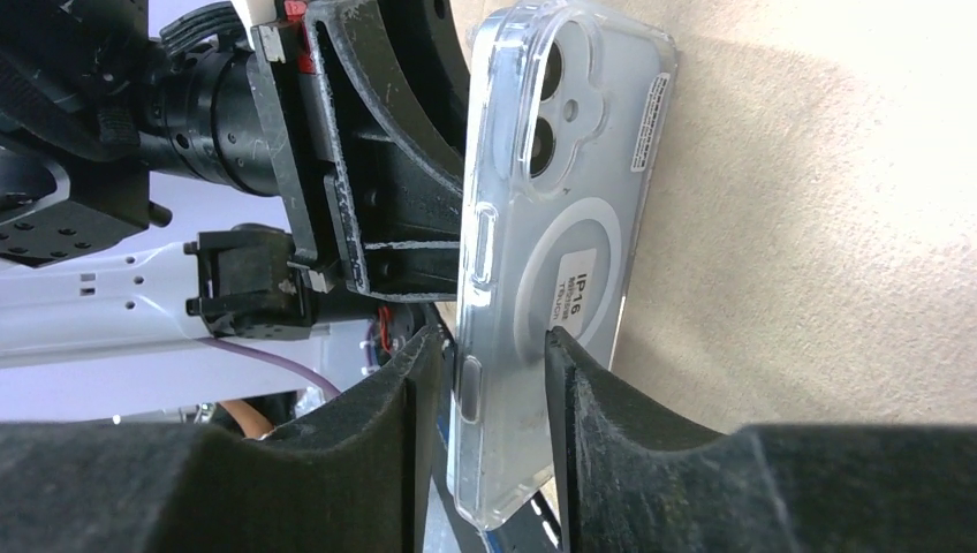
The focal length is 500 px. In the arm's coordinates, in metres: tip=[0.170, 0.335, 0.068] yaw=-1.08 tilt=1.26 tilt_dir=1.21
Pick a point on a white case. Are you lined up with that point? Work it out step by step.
White case: at (568, 103)
Where the gripper would land if it went straight down: (609, 324)
Offset right in the image: about 0.029 m (measured in the arm's xy plane; from this camera angle, the point appears left of the landing spot)
Offset up in the image: about 0.062 m
Image right, in the arm's axes = (cos(yaw), sin(yaw)) = (cos(-1.08), sin(-1.08)) = (0.471, -0.882)
Image up, in the arm's axes = (-sin(yaw), cos(yaw)) = (0.882, 0.471)
Move = offset right * image right + offset up * image up = 0.029 * (0.471, -0.882) + 0.062 * (0.882, 0.471) = (0.068, 0.004) m
Goal = tip + move = (0.170, 0.335) + (0.068, 0.004) = (0.238, 0.339) m
Length of the move = sqrt(0.068^2 + 0.004^2) = 0.068 m
Lined up (within 0.02 m)? 0.068 >= 0.02, so no
